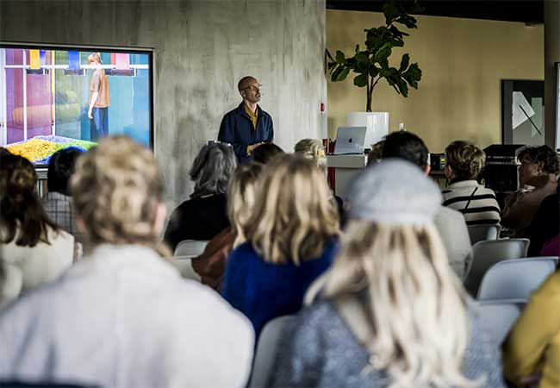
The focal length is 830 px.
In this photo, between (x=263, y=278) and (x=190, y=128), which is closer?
(x=263, y=278)

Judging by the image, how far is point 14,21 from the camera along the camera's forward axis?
795 centimetres

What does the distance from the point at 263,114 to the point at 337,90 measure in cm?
440

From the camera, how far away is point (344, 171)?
8.08 metres

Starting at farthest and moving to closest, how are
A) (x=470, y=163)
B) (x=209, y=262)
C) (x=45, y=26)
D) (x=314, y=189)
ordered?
(x=45, y=26), (x=470, y=163), (x=209, y=262), (x=314, y=189)

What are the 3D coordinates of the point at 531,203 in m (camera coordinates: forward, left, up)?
(4.67, -1.42, -0.05)

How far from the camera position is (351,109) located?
12.2 m

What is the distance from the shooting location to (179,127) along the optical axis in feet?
28.7

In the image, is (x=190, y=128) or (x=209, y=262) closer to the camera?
(x=209, y=262)

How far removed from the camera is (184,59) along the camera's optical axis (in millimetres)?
8719

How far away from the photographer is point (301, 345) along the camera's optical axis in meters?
1.62

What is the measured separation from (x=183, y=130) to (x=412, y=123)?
16.8ft

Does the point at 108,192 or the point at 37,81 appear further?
the point at 37,81

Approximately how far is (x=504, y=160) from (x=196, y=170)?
672cm

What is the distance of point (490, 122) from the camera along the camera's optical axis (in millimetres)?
13594

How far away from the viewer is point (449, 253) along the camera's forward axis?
3549 mm

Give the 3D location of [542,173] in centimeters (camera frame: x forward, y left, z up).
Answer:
(500, -158, 12)

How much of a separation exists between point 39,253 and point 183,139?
5.71 m

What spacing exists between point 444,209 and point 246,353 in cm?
211

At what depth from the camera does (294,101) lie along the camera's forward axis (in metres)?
9.42

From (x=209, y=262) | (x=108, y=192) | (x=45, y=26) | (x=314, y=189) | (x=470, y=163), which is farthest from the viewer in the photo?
(x=45, y=26)

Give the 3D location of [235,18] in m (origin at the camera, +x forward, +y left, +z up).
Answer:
(9.07, 0.49, 1.92)

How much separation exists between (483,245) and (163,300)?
2.29 metres
